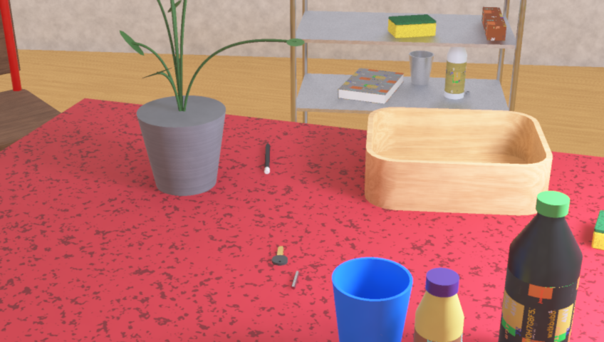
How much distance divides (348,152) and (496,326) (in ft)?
1.636

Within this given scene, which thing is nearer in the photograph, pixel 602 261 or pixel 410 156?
pixel 602 261

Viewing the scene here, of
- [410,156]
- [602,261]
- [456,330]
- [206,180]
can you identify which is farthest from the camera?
[410,156]

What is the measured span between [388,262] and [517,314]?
13.6 cm

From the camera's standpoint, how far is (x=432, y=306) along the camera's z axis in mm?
758

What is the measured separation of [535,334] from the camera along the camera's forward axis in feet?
2.662

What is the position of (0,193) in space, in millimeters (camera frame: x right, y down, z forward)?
(-444, 33, 1225)

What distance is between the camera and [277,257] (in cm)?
105.2

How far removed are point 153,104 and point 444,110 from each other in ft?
1.491

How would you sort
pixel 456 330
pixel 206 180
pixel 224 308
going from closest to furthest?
pixel 456 330 → pixel 224 308 → pixel 206 180

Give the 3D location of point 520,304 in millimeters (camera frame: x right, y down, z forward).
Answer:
(212, 130, 808)

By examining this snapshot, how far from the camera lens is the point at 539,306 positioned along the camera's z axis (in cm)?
79.7

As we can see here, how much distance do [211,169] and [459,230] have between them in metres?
0.367

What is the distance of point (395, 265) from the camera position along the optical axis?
842mm

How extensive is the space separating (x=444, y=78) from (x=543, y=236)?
169.9 cm

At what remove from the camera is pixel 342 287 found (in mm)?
846

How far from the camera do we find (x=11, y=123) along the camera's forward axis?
96.36 inches

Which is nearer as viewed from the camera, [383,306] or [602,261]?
[383,306]

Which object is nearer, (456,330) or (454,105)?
(456,330)

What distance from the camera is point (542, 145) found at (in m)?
1.196

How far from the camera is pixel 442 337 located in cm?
76.1

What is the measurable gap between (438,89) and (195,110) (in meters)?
1.277

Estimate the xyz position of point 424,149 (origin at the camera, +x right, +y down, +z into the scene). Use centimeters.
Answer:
(19.9, -3.5, 135.0)
